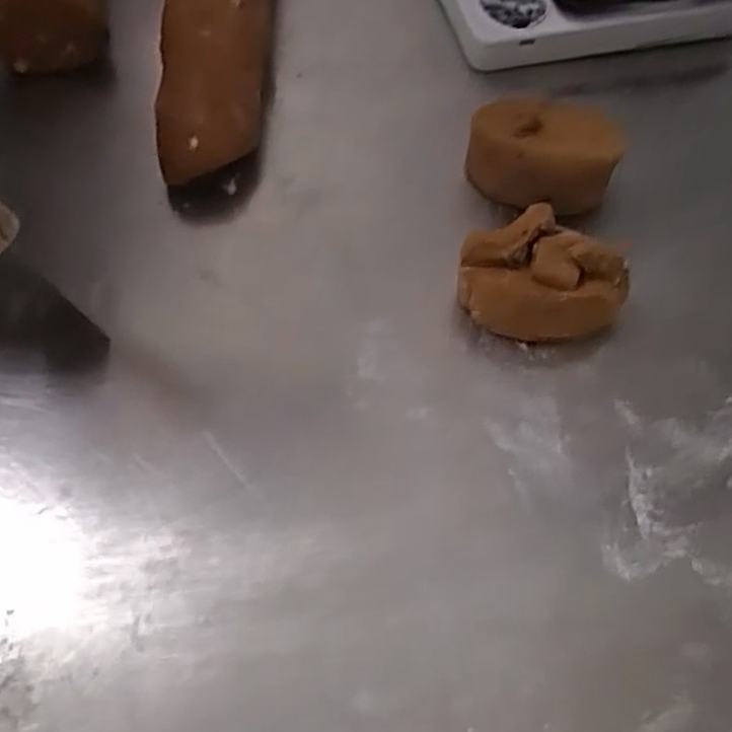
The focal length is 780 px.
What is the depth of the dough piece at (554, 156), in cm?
36.5
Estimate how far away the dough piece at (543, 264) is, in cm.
33.0
